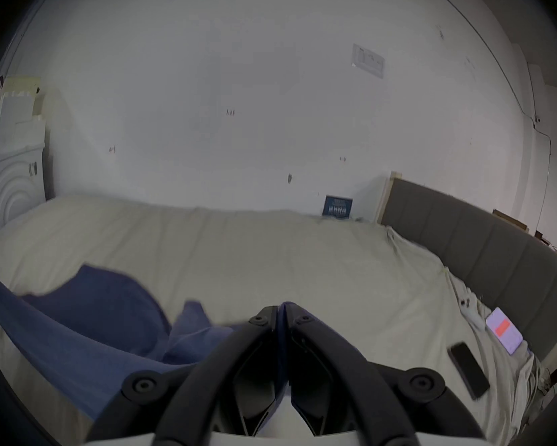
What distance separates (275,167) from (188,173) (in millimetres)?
424

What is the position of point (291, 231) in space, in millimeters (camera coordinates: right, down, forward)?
(48, 31, 728)

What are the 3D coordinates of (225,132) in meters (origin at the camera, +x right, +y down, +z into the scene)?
(-0.248, -0.422, 0.804)

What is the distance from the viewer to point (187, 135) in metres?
0.773

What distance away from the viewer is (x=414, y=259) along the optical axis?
1.968ft

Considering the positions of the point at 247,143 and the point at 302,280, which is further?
the point at 247,143

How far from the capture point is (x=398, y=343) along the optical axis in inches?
11.02

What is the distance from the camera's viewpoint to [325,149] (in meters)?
0.914

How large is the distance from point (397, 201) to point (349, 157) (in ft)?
1.170

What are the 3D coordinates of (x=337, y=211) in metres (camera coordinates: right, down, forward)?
(0.340, -0.066, 1.060)

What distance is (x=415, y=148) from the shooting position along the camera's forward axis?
38.91 inches

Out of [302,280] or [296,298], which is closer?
[296,298]

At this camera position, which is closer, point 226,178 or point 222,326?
point 222,326

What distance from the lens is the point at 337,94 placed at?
0.809 metres

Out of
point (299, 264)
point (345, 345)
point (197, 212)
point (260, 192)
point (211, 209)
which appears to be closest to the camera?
point (345, 345)

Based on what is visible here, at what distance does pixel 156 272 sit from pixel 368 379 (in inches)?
18.16

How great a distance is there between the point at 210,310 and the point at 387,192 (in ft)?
3.510

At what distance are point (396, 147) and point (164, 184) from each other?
1324 mm

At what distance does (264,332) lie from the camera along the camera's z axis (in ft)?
0.251

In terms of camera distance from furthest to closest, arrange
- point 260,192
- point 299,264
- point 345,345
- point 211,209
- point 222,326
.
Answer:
point 260,192 → point 211,209 → point 299,264 → point 222,326 → point 345,345

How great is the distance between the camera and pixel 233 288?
388mm

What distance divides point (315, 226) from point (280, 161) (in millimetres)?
360

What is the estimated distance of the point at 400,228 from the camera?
0.836 meters
